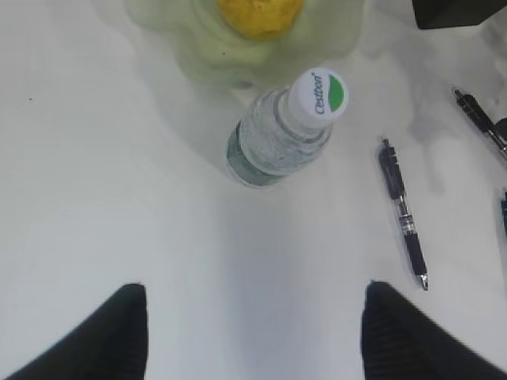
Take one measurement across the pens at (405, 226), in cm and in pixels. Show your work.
True span ≈ 14.8 cm
Opposite edges: (382, 140), (423, 290)
Span in pixels = √((423 - 382)² + (290 - 140)²) = 156 px
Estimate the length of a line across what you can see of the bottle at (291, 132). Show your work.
True span ≈ 5.6 cm
Opposite edges: (270, 92), (307, 163)
Span in pixels = √((307 - 270)² + (163 - 92)²) = 80 px
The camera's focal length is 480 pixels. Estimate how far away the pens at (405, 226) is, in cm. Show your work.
Depth = focal length × true span / span in pixels = 480 × 14.8 / 156 = 45.5 cm
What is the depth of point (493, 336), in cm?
46.3
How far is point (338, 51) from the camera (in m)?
0.414
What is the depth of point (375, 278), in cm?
44.6
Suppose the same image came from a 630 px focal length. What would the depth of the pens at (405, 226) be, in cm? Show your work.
Depth = focal length × true span / span in pixels = 630 × 14.8 / 156 = 59.8 cm
